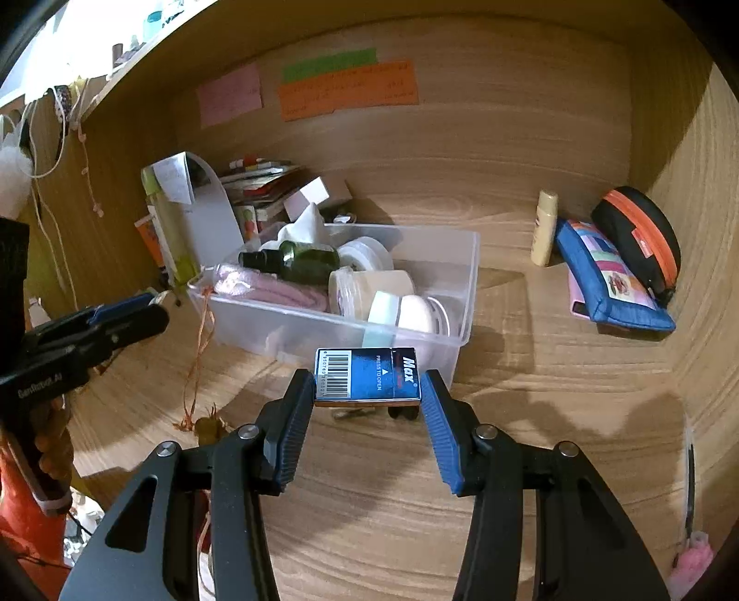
Query: depth of the point at (258, 116) relative to the point at (292, 398), how much more
[mm]
Result: 267 millimeters.
Query: Figure out whether the point at (283, 83) or the point at (259, 340) is nearer the camera.
Result: The point at (259, 340).
Query: Of the two, the point at (303, 288) and the point at (244, 467), which is closest to the camera?
Result: The point at (244, 467).
Query: What's the depth of the point at (438, 97) in this frame (mm)?
Result: 287 millimeters.
Query: The point at (303, 288) to the point at (283, 83), how far (mm)?
Result: 333 millimeters.
Query: Roughly how far is the point at (259, 340) from the point at (258, 116) in the actual scene (mm)?
Result: 364 millimeters.
